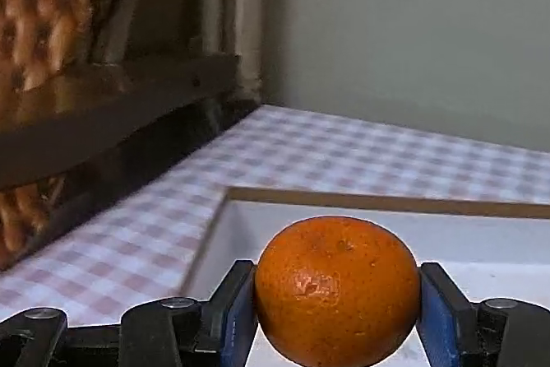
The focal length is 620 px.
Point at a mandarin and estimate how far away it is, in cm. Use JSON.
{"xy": [337, 293], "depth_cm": 12.7}
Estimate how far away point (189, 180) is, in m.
0.504
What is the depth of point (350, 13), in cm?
69.9
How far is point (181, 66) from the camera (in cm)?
58.9
